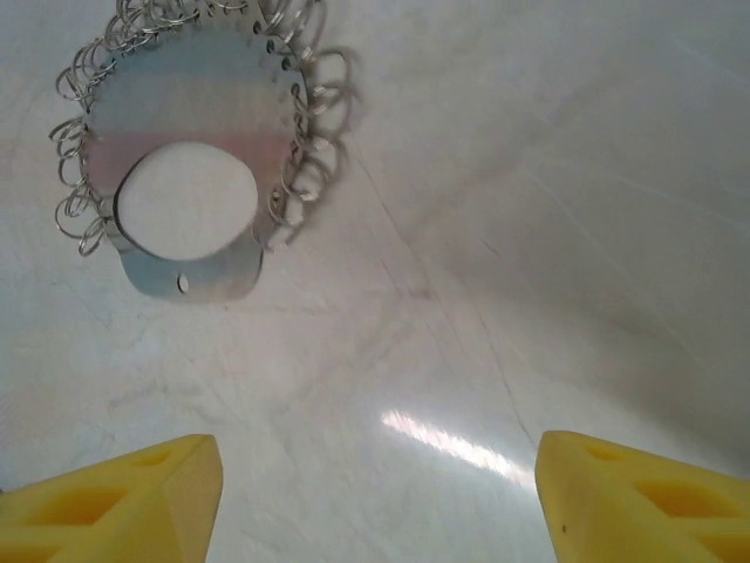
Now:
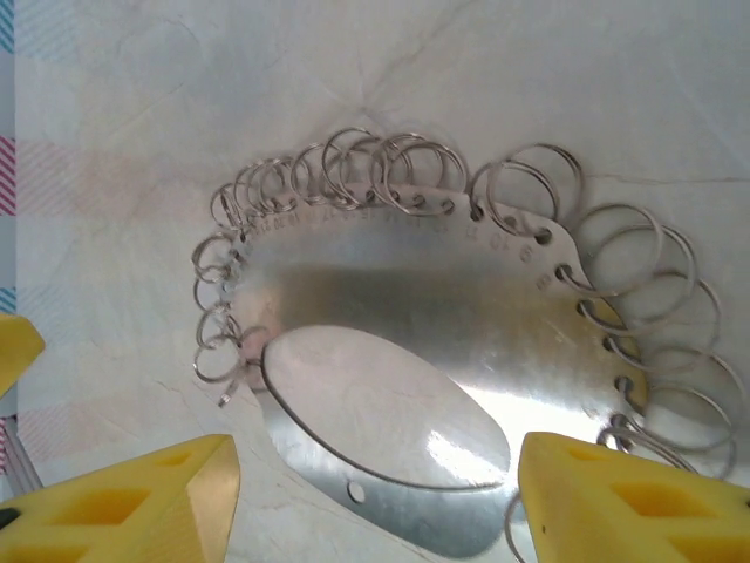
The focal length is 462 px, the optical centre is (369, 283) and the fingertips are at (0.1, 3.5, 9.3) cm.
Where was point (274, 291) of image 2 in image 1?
[114, 145]
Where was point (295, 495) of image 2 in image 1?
[149, 316]
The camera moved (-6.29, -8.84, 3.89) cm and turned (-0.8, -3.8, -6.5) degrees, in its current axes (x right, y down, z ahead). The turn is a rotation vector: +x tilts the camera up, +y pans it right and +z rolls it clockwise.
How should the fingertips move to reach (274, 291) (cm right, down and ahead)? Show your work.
Match in image 1: (114, 145)
Lens distortion: small
Without the rotation = (114, 145) rotated by (0.8, 3.8, 6.5) degrees = (168, 117)
Shift in y = 117 - 291 = -174 px
Pixels from centre = 117 - 283 = -166 px
Depth = (focal length × move down - pixels from centre × move ahead) / shift = (462 × (-8.84) - (-166) × 3.89) / (-174) = (-4084.08 - (-645.74)) / (-174) = -3438.34 / (-174) = 19.8 cm
Right of the camera = (x - centre x) × depth / focal length = (274 - 369) × 19.8 / 462 = -4.1 cm
Down from the camera = (y - centre y) × depth / focal length = (291 - 283) × 19.8 / 462 = 0.3 cm
From the fingertips = (right, down, depth) - fingertips = (-4.1, 0.3, 19.8) - (0.1, 3.5, 9.3) = (-4.2, -3.2, 10.5) cm
If I closed now, would that point be between the fingertips? no
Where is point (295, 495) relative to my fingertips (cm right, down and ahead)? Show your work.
Match in image 1: (149, 316)
Lens distortion: small
Without the rotation = (149, 316) rotated by (0.8, 3.8, 6.5) degrees = (184, 286)
Shift in y = 286 - 495 = -209 px
Pixels from centre = 286 - 283 = 3 px
Depth = (focal length × move down - pixels from centre × move ahead) / shift = (462 × (-8.84) - 3 × 3.89) / (-209) = (-4084.08 - 11.67) / (-209) = -4095.75 / (-209) = 19.6 cm
Right of the camera = (x - centre x) × depth / focal length = (295 - 369) × 19.6 / 462 = -3.1 cm
Down from the camera = (y - centre y) × depth / focal length = (495 - 283) × 19.6 / 462 = 9.0 cm
From the fingertips = (right, down, depth) - fingertips = (-3.1, 9.0, 19.6) - (0.1, 3.5, 9.3) = (-3.2, 5.5, 10.3) cm
If I closed now, would that point be between the fingertips? no
